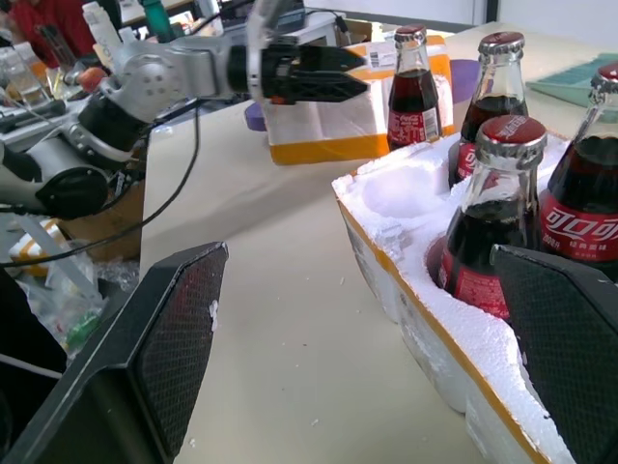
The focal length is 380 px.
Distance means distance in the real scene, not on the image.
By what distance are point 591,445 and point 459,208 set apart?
0.15m

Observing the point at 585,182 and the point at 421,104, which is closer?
the point at 585,182

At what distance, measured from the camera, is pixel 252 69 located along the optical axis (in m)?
0.36

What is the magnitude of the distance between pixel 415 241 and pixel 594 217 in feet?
0.31

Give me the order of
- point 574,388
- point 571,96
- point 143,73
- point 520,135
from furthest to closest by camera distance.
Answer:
point 571,96 → point 143,73 → point 520,135 → point 574,388

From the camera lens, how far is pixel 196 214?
0.51 metres

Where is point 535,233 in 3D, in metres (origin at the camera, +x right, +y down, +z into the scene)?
(0.121, 0.001, 0.198)

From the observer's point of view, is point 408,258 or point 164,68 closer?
point 408,258

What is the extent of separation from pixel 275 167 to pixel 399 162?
283 mm

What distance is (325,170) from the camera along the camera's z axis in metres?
0.53

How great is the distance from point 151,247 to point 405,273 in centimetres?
35.4

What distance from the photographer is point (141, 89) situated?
36.7cm

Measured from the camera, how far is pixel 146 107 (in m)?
0.38

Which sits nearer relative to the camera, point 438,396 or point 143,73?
point 438,396

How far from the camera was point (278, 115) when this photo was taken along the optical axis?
1.625 ft

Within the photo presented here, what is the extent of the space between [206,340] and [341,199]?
0.22 meters

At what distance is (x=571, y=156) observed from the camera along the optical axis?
0.648ft

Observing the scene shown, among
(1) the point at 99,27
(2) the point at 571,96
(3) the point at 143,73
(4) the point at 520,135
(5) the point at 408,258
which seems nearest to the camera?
(4) the point at 520,135

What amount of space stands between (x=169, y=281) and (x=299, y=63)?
0.35 m

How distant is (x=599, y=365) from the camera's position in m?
0.06

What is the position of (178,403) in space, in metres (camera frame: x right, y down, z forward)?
(-0.023, 0.031, 0.069)

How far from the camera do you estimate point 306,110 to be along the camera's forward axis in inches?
19.06

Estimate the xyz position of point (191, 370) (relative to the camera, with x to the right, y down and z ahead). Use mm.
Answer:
(-22, 27, 75)
